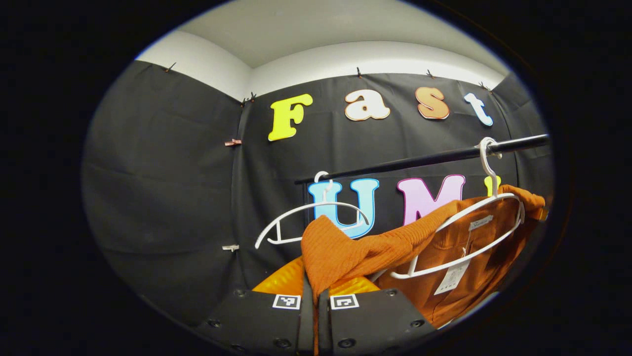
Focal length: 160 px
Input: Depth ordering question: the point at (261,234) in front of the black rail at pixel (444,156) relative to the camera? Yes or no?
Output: no
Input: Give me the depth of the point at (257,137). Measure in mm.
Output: 974 millimeters
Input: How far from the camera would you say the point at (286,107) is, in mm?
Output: 940 millimeters
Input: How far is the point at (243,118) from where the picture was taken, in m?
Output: 1.086 meters
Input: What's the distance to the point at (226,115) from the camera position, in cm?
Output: 94.1 centimeters
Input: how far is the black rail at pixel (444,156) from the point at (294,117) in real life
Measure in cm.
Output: 88.6 centimeters
